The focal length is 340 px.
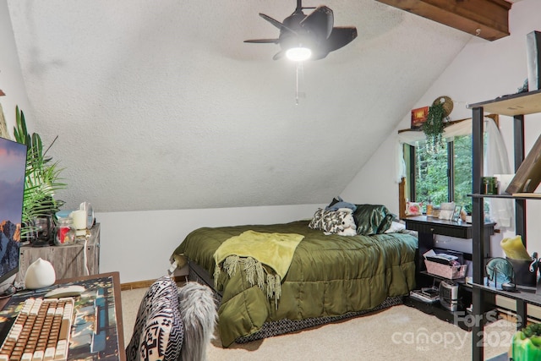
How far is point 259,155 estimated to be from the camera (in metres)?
4.12

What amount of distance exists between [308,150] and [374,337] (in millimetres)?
2279

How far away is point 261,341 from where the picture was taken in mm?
2756

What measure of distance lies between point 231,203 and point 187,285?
3443 millimetres

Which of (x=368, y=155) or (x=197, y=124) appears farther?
(x=368, y=155)

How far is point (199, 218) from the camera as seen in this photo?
15.1 ft

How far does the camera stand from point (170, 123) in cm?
337

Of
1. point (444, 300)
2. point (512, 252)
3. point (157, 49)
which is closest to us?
point (512, 252)

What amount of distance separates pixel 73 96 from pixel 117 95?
13.7 inches

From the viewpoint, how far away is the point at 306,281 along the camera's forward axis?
2943 mm

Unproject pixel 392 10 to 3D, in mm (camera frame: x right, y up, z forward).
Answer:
(1034, 1439, 2912)

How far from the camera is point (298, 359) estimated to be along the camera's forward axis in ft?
8.12

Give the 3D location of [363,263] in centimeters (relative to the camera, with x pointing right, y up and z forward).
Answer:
(86, -77, 319)

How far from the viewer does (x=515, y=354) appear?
130 centimetres

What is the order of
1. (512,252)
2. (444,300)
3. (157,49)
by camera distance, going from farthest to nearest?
(444,300) → (157,49) → (512,252)

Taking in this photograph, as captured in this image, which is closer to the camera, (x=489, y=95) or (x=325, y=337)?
(x=325, y=337)

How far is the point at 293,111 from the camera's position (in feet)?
12.2

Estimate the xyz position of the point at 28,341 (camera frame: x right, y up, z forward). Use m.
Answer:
(-0.66, -0.44, 0.93)

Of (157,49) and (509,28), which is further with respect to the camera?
(509,28)

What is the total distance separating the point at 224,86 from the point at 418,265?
2632mm

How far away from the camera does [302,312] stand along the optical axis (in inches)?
114

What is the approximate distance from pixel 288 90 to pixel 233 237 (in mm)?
1599

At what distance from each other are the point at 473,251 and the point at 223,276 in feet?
5.97
